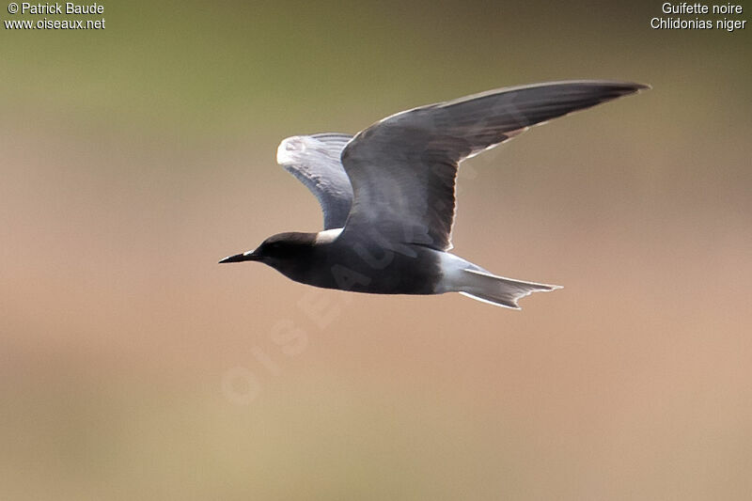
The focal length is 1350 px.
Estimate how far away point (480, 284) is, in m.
0.962
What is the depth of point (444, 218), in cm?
97.0
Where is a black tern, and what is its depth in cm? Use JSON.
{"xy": [411, 194], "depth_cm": 96.2}
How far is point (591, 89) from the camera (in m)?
0.840
